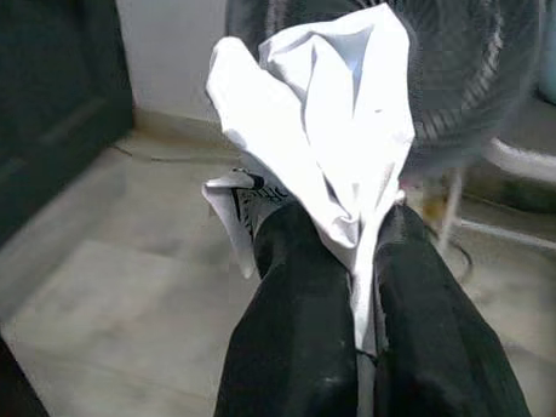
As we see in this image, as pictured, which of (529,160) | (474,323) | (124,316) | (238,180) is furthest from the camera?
(124,316)

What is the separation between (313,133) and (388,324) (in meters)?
0.033

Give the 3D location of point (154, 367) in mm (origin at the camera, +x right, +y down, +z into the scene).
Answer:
(-224, 290, 920)

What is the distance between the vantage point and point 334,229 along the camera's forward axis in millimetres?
71

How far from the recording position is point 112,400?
0.879 meters

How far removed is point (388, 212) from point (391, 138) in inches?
0.49

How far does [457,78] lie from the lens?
388 mm

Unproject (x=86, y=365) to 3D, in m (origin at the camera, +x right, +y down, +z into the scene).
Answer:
(-0.348, 0.286, 0.926)

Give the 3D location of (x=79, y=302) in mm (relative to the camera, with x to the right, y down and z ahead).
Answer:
(-403, 191, 1032)

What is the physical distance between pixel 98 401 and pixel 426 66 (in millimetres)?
790

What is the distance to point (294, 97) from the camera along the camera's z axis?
0.085 m

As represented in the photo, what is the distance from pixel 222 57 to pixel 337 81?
0.021 metres

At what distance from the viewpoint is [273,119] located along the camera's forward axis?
0.266 feet

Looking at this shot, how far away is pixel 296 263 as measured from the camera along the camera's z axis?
68 millimetres

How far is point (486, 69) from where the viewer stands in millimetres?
378

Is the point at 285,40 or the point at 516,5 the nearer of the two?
the point at 285,40

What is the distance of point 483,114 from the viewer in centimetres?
39.3

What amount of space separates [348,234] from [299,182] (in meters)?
0.011

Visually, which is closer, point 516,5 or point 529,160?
point 516,5

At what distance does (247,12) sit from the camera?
398 mm

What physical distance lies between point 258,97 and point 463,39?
0.345 metres

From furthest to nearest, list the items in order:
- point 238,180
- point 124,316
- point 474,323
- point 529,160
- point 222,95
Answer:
point 124,316, point 529,160, point 238,180, point 222,95, point 474,323

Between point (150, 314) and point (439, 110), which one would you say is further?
point (150, 314)
